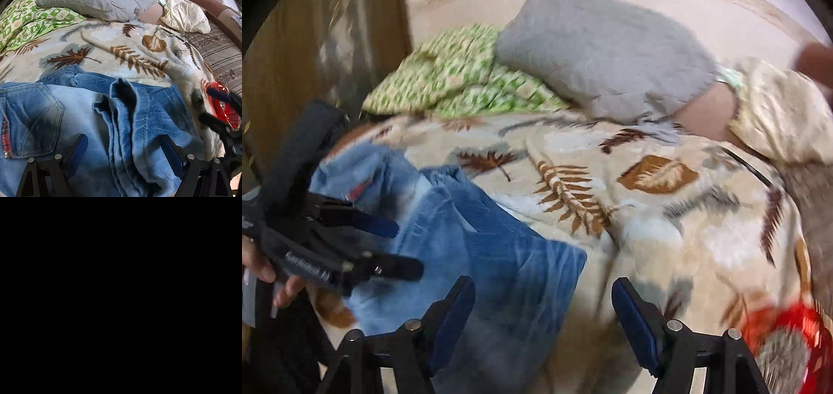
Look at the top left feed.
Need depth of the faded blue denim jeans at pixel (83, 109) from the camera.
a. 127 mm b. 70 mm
a. 127 mm
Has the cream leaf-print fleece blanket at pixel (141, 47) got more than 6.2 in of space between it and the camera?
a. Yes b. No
a. Yes
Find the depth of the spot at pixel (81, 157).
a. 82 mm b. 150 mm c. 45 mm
a. 82 mm
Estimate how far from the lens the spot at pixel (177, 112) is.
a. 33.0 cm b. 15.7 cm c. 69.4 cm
b. 15.7 cm
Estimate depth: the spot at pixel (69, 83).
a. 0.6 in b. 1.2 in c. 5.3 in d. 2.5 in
c. 5.3 in
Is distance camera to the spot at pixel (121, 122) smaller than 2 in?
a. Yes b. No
b. No
